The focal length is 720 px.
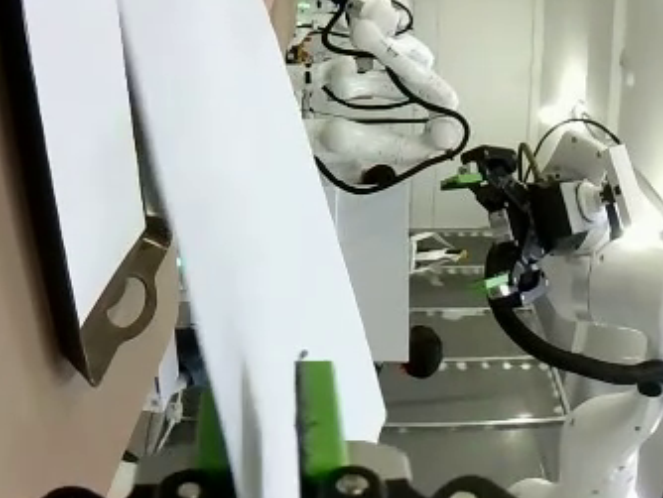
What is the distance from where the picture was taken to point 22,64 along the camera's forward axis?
438 millimetres

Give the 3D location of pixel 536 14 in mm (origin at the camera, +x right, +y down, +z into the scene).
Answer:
(1574, -1701, 5025)

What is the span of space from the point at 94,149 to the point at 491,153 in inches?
14.31

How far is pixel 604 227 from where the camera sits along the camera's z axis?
0.69 meters

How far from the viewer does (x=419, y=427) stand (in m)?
4.58

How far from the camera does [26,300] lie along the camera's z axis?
49.1 centimetres

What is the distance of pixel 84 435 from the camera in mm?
609

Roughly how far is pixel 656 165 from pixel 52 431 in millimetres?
3608

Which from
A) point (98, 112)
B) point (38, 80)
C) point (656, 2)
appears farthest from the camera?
point (656, 2)

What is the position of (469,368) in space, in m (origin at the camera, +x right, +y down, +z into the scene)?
(1.001, 0.862, 5.078)

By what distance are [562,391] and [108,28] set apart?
4.64 meters

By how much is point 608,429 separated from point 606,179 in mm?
359

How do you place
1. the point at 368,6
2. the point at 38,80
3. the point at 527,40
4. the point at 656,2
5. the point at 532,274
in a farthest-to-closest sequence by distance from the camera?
the point at 527,40 > the point at 656,2 > the point at 368,6 > the point at 532,274 > the point at 38,80

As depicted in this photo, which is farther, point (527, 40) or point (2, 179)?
point (527, 40)

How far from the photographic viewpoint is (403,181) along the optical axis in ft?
8.09

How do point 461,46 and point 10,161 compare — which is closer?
point 10,161

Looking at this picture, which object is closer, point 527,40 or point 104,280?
point 104,280

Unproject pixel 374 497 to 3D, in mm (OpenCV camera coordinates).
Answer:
(7, 36, 100)

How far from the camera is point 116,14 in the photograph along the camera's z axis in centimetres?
64.0

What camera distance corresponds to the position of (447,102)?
221.6 cm

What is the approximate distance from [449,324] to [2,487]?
5.16m

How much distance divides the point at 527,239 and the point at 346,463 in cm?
58.1

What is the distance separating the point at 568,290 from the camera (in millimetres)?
795
